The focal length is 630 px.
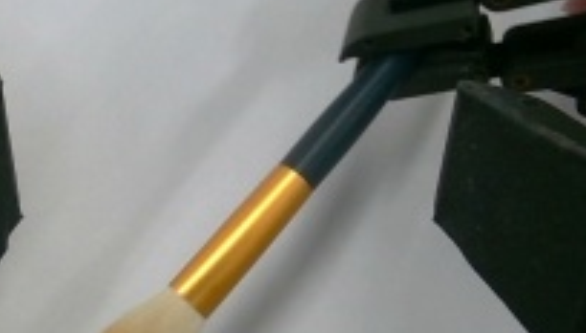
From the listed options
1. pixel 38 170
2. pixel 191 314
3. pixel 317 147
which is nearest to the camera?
pixel 191 314

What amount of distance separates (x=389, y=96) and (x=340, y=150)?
0.026 metres

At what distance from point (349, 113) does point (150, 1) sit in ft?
0.397

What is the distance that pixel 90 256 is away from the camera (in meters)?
0.223

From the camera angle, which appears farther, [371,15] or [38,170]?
[38,170]

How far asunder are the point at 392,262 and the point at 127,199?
0.103m

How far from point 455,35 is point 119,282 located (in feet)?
0.457

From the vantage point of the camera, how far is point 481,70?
0.197m

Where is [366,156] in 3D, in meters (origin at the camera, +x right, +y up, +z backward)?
(0.028, 0.004, -0.257)

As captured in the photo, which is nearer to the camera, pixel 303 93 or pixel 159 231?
pixel 159 231

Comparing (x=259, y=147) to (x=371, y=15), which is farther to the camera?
(x=259, y=147)

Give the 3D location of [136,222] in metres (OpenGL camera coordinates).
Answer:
(-0.059, -0.021, -0.230)

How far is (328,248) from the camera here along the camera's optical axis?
0.792 ft

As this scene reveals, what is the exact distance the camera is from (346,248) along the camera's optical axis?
0.243m

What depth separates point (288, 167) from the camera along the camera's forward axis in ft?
0.578

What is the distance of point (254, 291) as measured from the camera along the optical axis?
23.0 centimetres

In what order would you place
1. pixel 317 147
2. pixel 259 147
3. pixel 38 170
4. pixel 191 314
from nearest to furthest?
pixel 191 314 < pixel 317 147 < pixel 38 170 < pixel 259 147

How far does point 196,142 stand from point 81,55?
0.061 m

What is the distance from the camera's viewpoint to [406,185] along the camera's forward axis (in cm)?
25.6

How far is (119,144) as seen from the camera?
23.9 cm

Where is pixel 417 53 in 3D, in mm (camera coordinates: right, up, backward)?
(36, 34, -196)

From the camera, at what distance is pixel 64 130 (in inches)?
9.31

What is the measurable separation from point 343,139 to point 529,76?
0.060 metres
